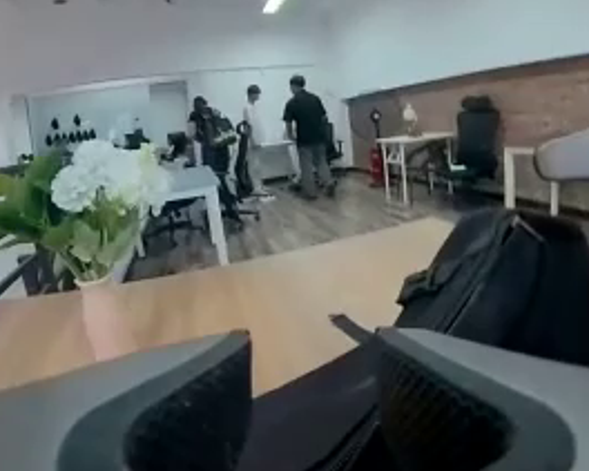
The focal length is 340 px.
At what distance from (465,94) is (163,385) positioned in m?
3.93

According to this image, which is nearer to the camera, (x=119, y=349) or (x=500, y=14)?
(x=119, y=349)

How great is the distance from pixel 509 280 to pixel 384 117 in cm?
487.3

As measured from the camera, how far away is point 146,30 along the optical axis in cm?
457.4

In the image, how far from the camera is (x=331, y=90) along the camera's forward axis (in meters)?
5.54

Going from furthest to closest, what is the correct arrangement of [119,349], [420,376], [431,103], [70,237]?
[431,103] > [119,349] > [70,237] > [420,376]

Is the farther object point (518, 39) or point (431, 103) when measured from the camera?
point (431, 103)

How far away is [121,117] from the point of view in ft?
16.21

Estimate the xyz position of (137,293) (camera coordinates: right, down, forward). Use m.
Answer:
(-0.296, 0.116, 0.616)

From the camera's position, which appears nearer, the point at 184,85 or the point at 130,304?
the point at 130,304

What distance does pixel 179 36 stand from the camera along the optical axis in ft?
15.57

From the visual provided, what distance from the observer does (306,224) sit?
3436 millimetres

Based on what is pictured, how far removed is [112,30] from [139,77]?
91.3 cm

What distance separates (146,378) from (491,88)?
372.6cm

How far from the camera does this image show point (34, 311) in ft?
1.83

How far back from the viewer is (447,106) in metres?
3.45

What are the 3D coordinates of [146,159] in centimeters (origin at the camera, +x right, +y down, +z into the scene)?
(-16.2, -7.8, 34.3)

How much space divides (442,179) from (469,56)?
1442 mm

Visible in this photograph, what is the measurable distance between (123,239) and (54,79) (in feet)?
19.41

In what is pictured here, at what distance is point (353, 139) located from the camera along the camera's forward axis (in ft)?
18.03

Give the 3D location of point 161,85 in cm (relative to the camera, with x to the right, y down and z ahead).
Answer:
(-220.9, -237.4, 493.2)

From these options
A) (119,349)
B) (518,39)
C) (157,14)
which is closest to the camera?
(119,349)

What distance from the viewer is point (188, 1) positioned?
4531mm
